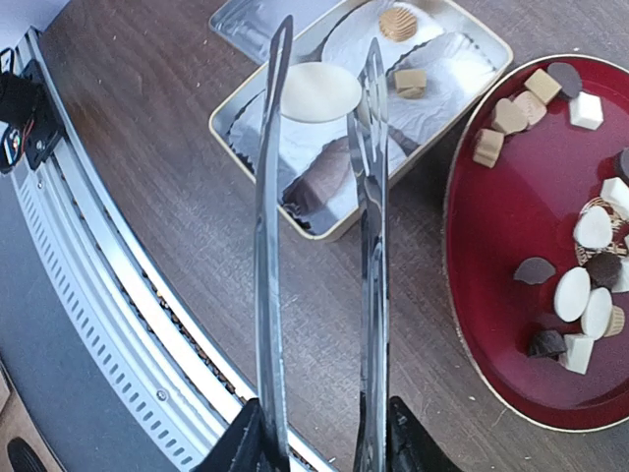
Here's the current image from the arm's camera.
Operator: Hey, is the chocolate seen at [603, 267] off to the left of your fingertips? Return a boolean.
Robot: False
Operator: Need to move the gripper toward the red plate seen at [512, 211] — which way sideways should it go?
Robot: right
